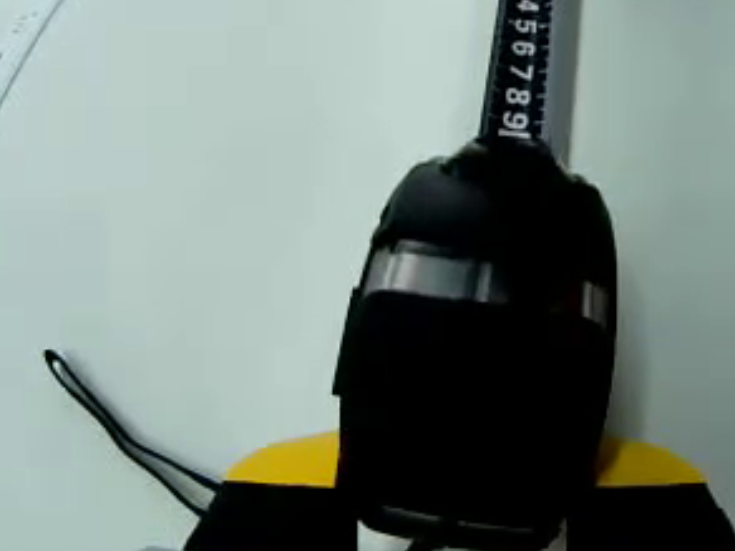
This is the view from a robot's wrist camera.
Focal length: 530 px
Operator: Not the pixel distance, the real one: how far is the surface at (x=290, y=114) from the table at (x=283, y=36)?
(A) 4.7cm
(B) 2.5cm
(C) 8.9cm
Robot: A
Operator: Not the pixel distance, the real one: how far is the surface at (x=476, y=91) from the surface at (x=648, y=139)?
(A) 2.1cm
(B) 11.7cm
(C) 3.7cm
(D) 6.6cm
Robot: D
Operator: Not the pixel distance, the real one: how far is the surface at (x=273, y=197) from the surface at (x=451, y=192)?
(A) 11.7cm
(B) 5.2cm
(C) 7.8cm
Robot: A
